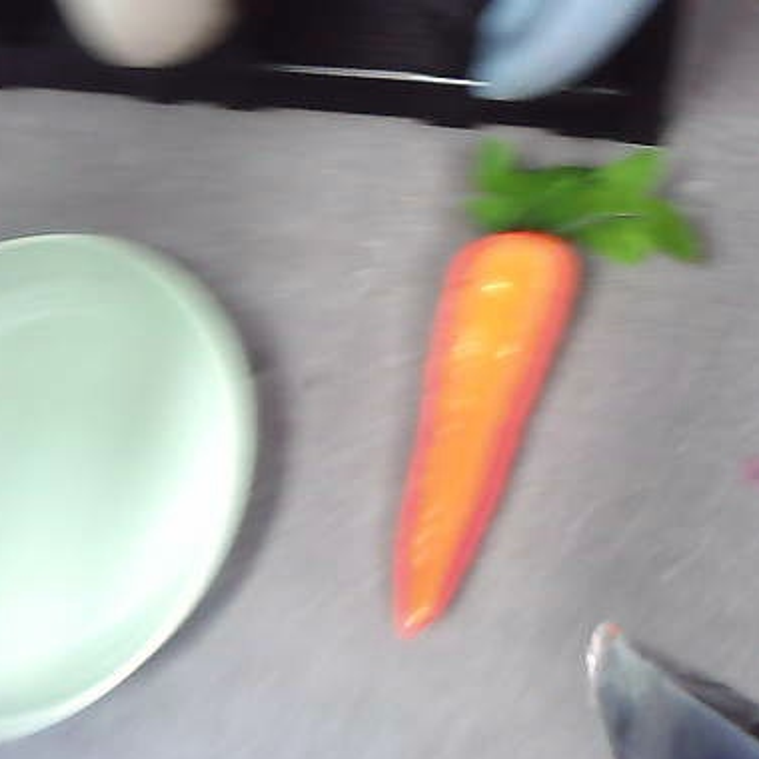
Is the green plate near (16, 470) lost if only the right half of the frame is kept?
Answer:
yes
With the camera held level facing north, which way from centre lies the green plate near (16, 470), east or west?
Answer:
west
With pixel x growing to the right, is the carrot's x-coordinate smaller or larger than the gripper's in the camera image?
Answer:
larger
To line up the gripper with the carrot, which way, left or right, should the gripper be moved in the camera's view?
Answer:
right
